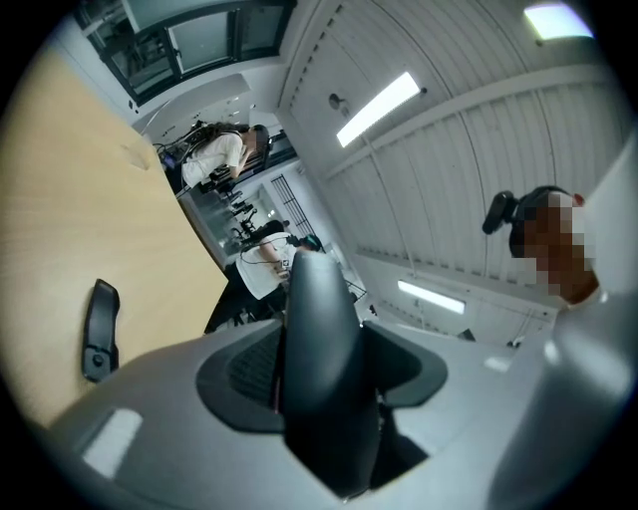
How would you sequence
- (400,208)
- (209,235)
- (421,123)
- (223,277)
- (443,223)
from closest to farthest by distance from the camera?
(223,277) < (421,123) < (443,223) < (400,208) < (209,235)

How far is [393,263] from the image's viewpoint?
8.080ft

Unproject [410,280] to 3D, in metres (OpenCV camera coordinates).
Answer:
(1.513, 0.533, 2.313)

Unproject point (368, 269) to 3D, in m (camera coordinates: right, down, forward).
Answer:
(1.142, 0.492, 3.527)

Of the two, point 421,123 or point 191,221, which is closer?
point 421,123

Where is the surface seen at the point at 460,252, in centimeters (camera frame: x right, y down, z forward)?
(164.5, 4.1, 141.0)

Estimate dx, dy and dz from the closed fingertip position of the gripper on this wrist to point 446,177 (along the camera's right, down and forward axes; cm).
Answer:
(122.3, -75.8, 103.8)

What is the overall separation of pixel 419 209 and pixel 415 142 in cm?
78.2

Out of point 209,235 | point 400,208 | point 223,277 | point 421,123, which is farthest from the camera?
point 209,235

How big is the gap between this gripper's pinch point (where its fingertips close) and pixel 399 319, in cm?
403.8

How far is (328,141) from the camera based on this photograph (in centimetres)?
220.7

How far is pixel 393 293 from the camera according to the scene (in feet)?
10.444

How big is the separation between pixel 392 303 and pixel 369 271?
1023 mm

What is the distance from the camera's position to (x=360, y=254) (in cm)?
320.2

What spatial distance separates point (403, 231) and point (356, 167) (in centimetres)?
118.8

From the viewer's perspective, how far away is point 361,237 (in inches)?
122.33

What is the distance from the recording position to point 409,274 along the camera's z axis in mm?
2335

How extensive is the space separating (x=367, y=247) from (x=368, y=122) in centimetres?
234.8

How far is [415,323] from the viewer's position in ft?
9.568

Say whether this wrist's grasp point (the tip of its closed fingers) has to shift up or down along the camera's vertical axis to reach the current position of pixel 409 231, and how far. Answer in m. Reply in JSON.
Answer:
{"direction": "up", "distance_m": 0.303}

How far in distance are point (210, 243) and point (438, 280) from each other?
3.665 meters

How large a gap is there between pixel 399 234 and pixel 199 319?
243.3 cm

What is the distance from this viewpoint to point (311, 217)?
18.910 ft

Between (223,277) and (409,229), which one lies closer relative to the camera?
(223,277)

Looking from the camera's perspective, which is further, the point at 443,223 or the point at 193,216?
the point at 193,216

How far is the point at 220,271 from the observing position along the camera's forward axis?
0.789 meters

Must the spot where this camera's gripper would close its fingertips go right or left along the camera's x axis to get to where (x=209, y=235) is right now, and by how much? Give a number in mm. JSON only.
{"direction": "left", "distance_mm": 2021}
